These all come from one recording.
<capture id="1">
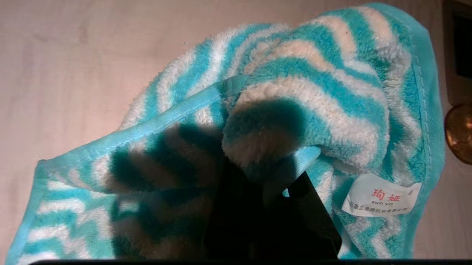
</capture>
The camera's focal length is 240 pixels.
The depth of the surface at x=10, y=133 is 13.5 cm.
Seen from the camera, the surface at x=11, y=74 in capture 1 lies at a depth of 14.0 cm.
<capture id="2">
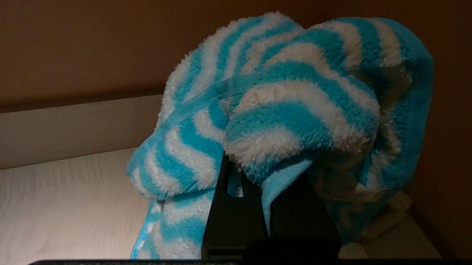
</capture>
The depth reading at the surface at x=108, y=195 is 51.2 cm.
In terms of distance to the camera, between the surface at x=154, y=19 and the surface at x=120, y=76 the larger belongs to the surface at x=120, y=76.
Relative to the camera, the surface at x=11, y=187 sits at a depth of 50.6 cm.
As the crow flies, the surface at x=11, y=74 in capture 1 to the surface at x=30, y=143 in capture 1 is 4.2 cm.
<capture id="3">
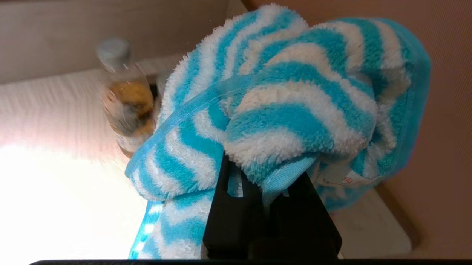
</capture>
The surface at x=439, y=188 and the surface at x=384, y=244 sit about 11.5 cm from each other.
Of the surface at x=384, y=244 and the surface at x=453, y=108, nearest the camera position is the surface at x=453, y=108.
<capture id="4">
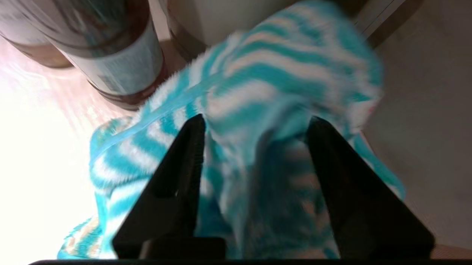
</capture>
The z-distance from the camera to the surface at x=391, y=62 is 19.3 cm.
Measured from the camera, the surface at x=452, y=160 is 18.0 cm away.
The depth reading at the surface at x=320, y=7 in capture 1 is 23.4 cm.
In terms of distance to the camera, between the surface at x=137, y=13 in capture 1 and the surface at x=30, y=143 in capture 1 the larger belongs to the surface at x=137, y=13 in capture 1.
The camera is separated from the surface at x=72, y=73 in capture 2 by 43.6 cm.
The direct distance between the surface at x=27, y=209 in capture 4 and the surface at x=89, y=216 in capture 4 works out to 5.2 cm.
